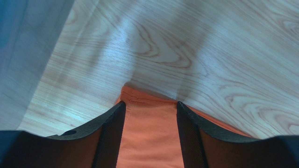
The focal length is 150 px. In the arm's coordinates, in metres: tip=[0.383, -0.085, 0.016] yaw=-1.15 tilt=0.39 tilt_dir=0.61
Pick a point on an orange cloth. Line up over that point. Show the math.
Orange cloth: at (149, 136)
Where the gripper would land: (151, 101)
Error right in the picture ≈ -0.001 m
Error up in the picture ≈ -0.051 m
Picture right, in the arm's axes = (cos(yaw), sin(yaw)) = (cos(-1.15), sin(-1.15)) = (0.408, -0.913)
Picture up, in the arm's axes = (-sin(yaw), cos(yaw)) = (0.913, 0.408)
Move = error right * picture right + error up * picture up = -0.001 * (0.408, -0.913) + (-0.051) * (0.913, 0.408) = (-0.047, -0.020) m
New position = tip + move = (0.383, -0.085) + (-0.047, -0.020) = (0.336, -0.105) m
Length of the move = sqrt((-0.047)^2 + (-0.020)^2) = 0.051 m
Lined up before moving (within 0.02 m)? 0.051 >= 0.02, so no
